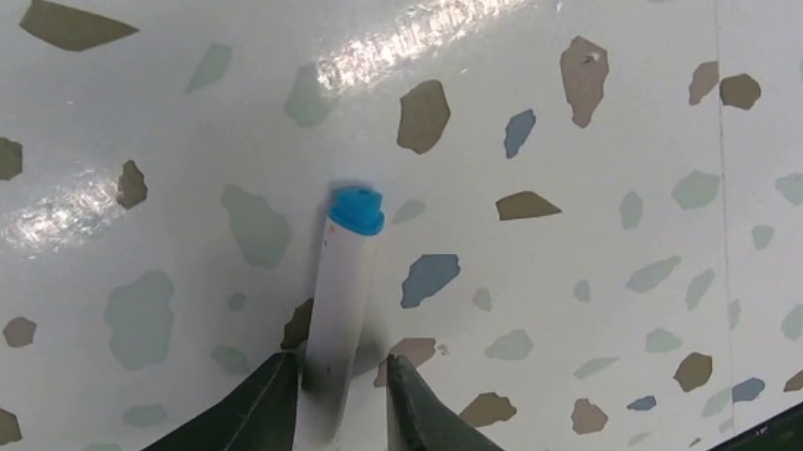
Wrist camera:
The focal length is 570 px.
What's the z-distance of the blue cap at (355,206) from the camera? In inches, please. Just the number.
5.0
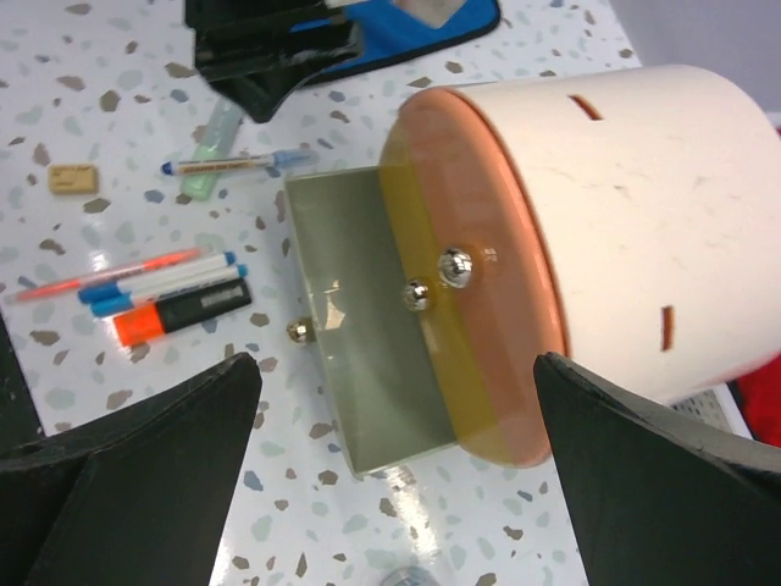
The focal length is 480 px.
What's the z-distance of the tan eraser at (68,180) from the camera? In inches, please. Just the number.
15.3
